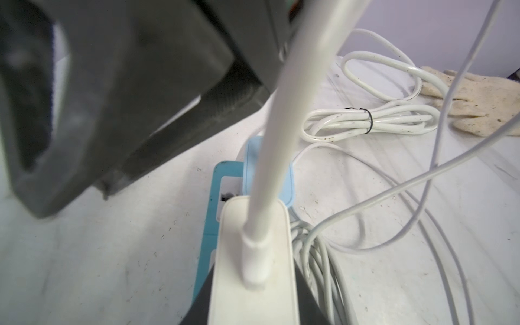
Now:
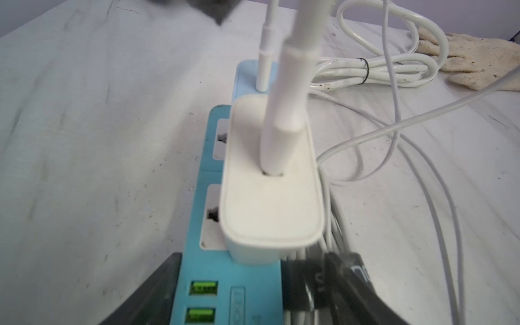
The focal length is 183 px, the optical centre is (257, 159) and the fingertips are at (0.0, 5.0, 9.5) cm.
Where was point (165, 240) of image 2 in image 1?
[175, 317]
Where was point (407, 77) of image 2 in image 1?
[411, 128]
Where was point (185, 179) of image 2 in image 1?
[193, 245]
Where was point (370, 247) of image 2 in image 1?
[379, 323]
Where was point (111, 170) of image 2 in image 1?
[121, 236]
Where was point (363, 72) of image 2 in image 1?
[367, 124]
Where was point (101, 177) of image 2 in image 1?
[112, 244]
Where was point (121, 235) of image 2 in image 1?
[131, 312]
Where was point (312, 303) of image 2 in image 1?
out of view
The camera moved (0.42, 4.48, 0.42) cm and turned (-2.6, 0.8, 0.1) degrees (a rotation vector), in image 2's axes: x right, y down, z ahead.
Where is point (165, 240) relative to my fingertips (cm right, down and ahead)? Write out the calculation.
Same point in image 1: (175, 317)
Lens distortion: small
Without the rotation = (175, 317) rotated by (2.6, -0.8, -0.1) degrees = (175, 304)
Disparity in y = 304 - 240 = 64 px
Pixels from centre = 304 - 159 = 145 px
Depth = (focal length * move down - pixels from centre * move ahead) / disparity = (183 * 4.48 - 145 * 0.42) / 64 = (819.84 - 60.9) / 64 = 758.94 / 64 = 11.9 cm
Right of the camera ≈ -6.0 cm
Down from the camera ≈ 4.9 cm
From the fingertips = (right, down, depth) - fingertips = (-6.0, 4.9, 11.9) - (0.0, 5.0, 9.5) = (-6.0, -0.1, 2.4) cm
Between the fingers? no
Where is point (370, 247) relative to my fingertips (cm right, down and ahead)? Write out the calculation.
Same point in image 1: (379, 323)
Lens distortion: small
Without the rotation = (379, 323) rotated by (2.6, -0.8, -0.1) degrees = (371, 307)
Disparity in y = 307 - 247 = 60 px
Pixels from centre = 307 - 159 = 148 px
Depth = (focal length * move down - pixels from centre * move ahead) / disparity = (183 * 4.48 - 148 * 0.42) / 60 = (819.84 - 62.16) / 60 = 757.68 / 60 = 12.6 cm
Right of the camera ≈ 7.8 cm
Down from the camera ≈ 5.7 cm
From the fingertips = (right, down, depth) - fingertips = (7.8, 5.7, 12.6) - (0.0, 5.0, 9.5) = (7.8, 0.7, 3.1) cm
Between the fingers? no
